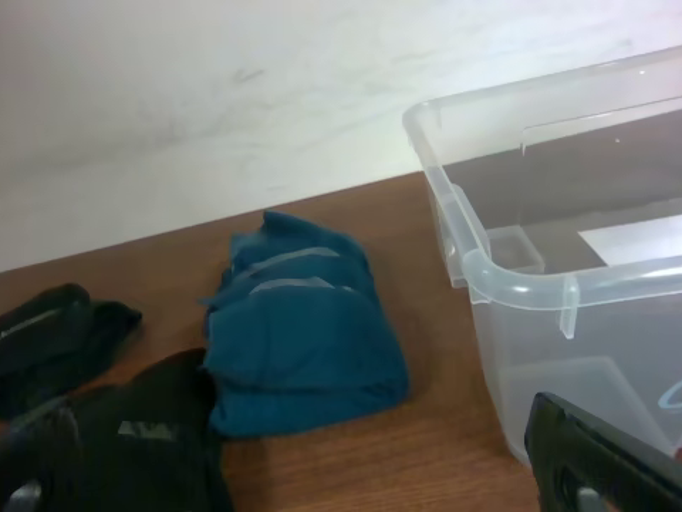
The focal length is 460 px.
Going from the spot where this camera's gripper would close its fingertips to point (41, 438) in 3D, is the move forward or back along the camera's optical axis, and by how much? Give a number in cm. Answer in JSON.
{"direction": "back", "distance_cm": 1.7}

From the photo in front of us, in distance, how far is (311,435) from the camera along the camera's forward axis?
296mm

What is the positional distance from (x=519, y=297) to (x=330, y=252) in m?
0.21

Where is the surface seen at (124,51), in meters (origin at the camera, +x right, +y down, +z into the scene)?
(-0.255, -0.239, 0.522)

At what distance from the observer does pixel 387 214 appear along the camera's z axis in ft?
1.78

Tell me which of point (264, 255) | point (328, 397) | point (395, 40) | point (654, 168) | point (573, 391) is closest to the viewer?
point (573, 391)

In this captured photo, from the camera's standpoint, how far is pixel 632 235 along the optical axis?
40.7 centimetres

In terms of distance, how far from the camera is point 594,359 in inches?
7.70

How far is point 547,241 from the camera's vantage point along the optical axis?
1.391 feet

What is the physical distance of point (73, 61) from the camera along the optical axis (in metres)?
0.52

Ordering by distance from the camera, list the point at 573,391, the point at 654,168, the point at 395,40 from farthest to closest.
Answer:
the point at 395,40
the point at 654,168
the point at 573,391

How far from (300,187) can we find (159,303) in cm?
24.8

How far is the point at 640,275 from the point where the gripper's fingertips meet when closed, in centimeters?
13.6

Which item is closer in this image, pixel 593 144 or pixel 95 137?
pixel 593 144

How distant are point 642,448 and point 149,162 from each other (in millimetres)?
612

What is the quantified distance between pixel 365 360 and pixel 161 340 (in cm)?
22.8

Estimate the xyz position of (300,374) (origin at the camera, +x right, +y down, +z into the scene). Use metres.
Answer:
(-0.025, 0.071, 0.275)

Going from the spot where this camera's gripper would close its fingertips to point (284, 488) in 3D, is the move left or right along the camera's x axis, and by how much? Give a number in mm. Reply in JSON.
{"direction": "left", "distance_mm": 25}

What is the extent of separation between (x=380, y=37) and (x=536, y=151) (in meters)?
0.25

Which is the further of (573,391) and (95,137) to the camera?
(95,137)

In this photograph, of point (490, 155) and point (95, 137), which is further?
point (95, 137)

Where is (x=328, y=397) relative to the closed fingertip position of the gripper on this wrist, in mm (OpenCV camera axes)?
(0, 54, 192)

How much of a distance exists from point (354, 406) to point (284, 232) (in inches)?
7.18

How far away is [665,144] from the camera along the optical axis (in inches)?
16.39

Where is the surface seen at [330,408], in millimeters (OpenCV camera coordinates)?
(-7, 96, 289)

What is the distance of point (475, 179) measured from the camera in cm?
42.3

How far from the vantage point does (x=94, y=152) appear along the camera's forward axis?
0.57 metres
